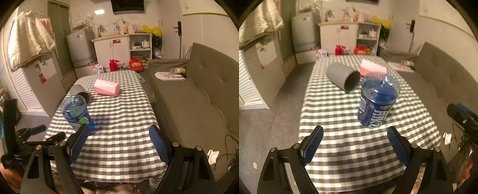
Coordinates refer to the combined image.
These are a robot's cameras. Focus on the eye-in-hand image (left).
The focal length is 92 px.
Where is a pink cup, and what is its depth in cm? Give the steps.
Position in the image: (106, 89)
Edge pixels: (93, 85), (119, 89)
Size in pixels = sqrt((119 - 93)^2 + (89 - 85)^2) = 26 px
Real size: about 10.9 cm
Distance from the camera = focal length * real size / size in pixels = 92 * 10.9 / 26 = 38.6 cm
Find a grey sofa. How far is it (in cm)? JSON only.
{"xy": [194, 101], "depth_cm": 55.2}
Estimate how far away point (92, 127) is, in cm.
24.9
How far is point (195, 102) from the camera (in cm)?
54.6
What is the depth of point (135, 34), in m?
1.514
